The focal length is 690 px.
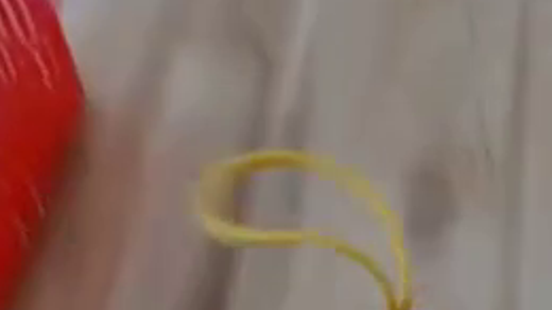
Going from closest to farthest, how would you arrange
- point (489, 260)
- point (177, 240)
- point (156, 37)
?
point (489, 260) → point (177, 240) → point (156, 37)

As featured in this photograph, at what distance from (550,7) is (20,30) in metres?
0.198

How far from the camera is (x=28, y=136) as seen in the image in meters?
0.244

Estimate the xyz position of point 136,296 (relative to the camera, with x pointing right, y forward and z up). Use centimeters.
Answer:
(-4.8, 24.3, -5.0)

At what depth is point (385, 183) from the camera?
24.5cm

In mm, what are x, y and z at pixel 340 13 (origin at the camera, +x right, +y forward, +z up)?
(27, 282, 56)

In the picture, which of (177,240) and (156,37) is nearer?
(177,240)

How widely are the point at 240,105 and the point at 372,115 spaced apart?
51mm

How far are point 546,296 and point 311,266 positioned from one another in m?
0.080

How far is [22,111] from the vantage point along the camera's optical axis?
235mm

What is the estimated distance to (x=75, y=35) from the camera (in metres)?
0.302

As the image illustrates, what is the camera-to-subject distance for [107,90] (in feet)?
0.939

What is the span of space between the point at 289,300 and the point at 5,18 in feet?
0.463

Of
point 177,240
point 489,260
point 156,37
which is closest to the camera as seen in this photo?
point 489,260

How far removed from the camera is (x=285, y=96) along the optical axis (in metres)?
0.269

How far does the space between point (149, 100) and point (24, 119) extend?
0.179ft

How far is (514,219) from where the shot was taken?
0.754ft

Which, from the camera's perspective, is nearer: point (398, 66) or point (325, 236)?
point (325, 236)

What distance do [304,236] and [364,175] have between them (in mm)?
31

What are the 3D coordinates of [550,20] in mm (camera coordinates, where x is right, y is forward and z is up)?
(106, 263, 52)

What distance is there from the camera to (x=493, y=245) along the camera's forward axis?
0.227 m

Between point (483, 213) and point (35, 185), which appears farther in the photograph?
point (35, 185)

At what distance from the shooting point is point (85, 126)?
0.919ft
